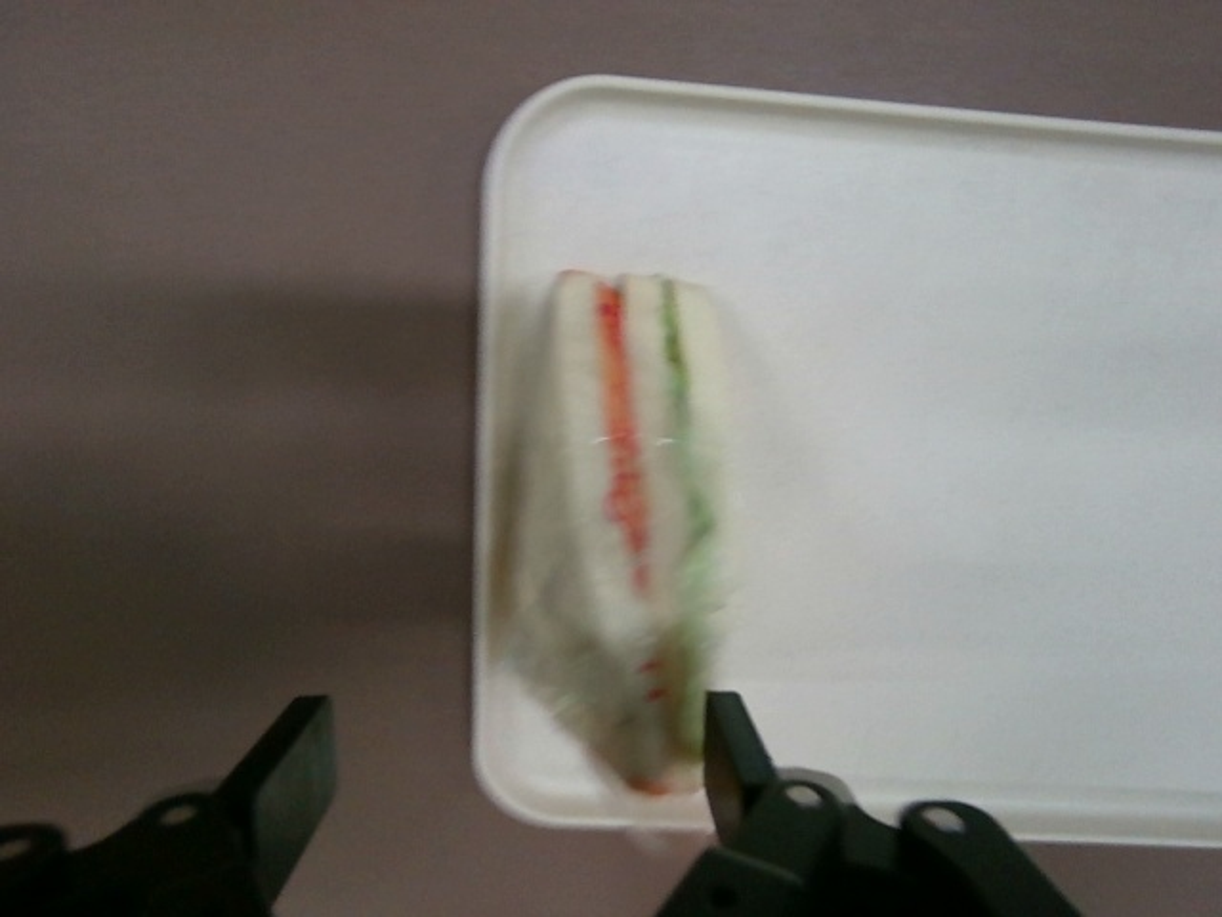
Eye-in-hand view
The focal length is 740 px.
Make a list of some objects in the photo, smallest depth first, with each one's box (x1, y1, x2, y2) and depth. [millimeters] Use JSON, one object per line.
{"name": "wrapped sandwich", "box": [508, 271, 727, 795], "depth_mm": 167}
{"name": "white plastic tray", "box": [474, 76, 1222, 844], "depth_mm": 265}

